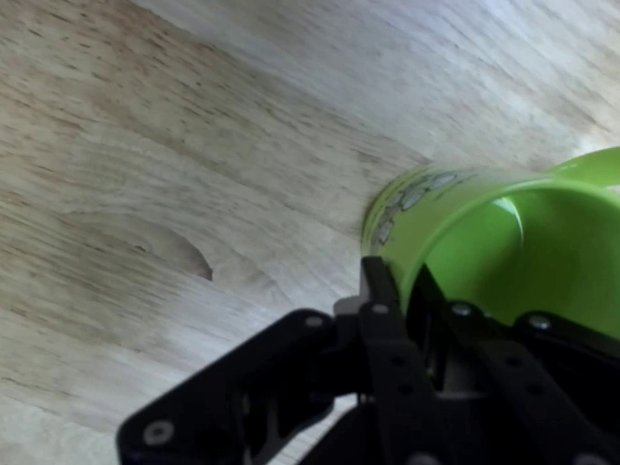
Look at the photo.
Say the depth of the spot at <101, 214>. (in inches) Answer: 9.0 inches
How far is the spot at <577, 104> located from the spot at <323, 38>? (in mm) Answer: 126 millimetres
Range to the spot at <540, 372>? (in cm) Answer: 9.4 centimetres
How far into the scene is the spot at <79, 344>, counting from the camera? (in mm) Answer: 242 millimetres
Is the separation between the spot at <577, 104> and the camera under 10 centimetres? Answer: Nope
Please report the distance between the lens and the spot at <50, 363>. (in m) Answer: 0.243 metres
